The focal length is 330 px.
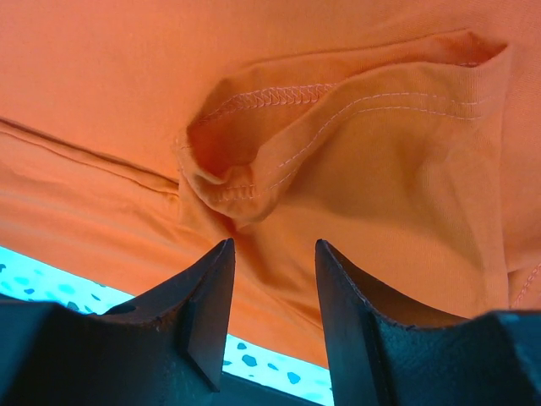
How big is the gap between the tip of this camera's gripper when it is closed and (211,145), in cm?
5.6

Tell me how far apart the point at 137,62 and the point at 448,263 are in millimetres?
177

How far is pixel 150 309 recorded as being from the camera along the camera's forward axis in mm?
73

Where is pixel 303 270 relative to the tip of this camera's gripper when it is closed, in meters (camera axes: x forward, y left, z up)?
(0.047, -0.017, -0.019)

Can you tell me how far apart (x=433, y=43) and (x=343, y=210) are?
0.265 ft

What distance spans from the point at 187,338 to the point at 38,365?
0.041m

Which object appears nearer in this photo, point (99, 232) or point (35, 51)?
point (35, 51)

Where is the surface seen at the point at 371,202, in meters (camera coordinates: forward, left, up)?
(0.160, -0.045, 0.003)

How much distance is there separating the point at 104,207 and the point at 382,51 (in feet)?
0.612

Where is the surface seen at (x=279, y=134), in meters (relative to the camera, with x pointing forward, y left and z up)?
(0.139, -0.001, 0.030)

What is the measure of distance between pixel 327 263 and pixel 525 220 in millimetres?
100

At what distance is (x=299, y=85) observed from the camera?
138mm

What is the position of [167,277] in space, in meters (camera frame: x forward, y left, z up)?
(0.240, 0.079, -0.050)

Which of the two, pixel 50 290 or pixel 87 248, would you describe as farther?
pixel 50 290

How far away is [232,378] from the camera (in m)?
0.314

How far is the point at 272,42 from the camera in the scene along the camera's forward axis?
132mm

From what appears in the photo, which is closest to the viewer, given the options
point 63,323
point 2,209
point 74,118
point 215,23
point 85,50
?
point 63,323

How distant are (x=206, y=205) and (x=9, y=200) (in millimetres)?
180

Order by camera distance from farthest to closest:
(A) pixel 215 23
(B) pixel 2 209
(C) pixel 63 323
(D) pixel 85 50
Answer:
(B) pixel 2 209
(D) pixel 85 50
(A) pixel 215 23
(C) pixel 63 323

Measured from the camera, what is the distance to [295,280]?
200 mm

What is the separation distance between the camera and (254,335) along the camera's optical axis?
25.6cm

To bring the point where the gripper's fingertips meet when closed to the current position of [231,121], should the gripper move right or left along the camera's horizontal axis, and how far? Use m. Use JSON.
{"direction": "left", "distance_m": 0.020}

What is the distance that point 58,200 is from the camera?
223mm

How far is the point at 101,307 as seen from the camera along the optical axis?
299mm

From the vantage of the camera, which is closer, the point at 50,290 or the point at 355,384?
the point at 355,384

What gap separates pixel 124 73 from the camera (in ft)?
0.511

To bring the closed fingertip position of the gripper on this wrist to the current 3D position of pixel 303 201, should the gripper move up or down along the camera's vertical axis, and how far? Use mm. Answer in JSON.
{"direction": "up", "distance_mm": 21}
